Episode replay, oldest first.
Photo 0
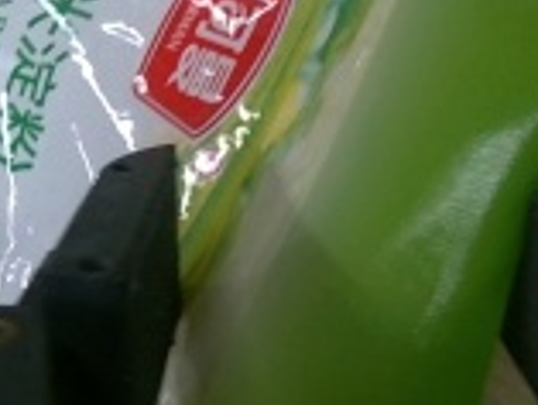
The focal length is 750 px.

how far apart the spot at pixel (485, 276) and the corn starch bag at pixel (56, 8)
3.2 inches.
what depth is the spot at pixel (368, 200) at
3.3 inches.
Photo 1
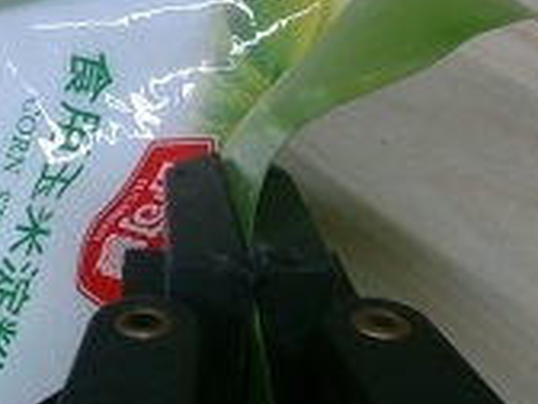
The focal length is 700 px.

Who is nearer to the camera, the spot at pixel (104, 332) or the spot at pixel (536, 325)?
The spot at pixel (104, 332).
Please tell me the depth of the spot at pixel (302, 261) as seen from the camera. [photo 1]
3.4 inches.
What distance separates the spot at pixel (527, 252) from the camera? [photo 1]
7.3 inches.
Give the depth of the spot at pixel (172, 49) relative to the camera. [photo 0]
4.6 inches.
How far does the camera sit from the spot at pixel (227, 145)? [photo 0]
4.1 inches.
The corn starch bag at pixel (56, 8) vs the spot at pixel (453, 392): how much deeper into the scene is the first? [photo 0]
1.5 inches.
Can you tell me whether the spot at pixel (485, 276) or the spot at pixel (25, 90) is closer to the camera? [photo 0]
The spot at pixel (485, 276).
